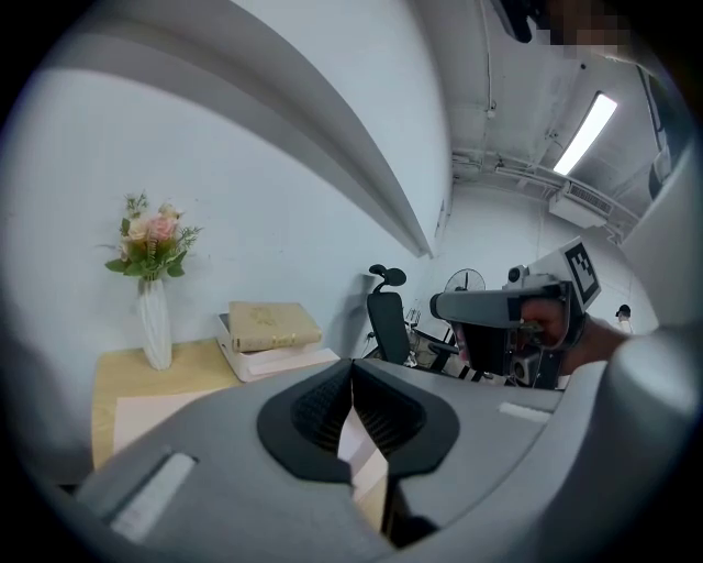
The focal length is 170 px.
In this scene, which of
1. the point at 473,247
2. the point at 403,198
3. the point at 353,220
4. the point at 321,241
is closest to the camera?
the point at 321,241

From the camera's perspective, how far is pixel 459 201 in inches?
112.23

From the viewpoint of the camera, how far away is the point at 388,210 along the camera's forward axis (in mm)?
1129

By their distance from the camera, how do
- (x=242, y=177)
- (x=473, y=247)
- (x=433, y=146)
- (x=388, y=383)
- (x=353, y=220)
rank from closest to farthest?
(x=388, y=383)
(x=242, y=177)
(x=353, y=220)
(x=433, y=146)
(x=473, y=247)

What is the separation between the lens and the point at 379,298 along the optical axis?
101.1 cm

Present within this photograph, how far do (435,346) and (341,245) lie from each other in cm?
102.0

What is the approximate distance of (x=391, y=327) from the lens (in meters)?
1.026

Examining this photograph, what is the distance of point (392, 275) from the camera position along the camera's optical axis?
105.1 centimetres

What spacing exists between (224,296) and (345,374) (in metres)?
0.489

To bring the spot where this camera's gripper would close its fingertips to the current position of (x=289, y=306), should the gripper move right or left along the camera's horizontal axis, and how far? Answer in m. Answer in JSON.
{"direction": "left", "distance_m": 0.209}

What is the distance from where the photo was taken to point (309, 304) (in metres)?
0.746

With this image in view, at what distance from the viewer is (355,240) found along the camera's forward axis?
2.944 feet

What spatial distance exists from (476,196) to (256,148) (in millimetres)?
3833

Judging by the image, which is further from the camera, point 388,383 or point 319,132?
point 319,132

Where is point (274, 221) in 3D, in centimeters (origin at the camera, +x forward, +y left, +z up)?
(47.9, 24.9, 18.2)

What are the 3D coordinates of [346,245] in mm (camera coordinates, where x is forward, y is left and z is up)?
(844, 33, 173)

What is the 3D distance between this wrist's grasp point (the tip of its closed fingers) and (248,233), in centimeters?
47.9

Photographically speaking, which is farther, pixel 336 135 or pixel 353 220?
pixel 353 220

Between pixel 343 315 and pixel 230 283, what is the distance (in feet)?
2.410

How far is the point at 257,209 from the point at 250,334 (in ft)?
1.131

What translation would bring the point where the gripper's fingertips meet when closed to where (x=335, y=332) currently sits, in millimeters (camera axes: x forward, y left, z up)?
(932, 120, -294)

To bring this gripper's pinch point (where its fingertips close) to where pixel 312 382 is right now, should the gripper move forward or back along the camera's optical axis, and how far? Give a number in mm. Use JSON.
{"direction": "back", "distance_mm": 35}

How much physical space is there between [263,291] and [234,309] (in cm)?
15.9

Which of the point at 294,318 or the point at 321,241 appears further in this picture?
the point at 321,241

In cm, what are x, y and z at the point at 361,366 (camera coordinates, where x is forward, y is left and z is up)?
(9.5, -0.6, -5.4)

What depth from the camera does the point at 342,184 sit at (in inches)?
26.44

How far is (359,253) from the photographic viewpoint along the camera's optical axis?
0.980 metres
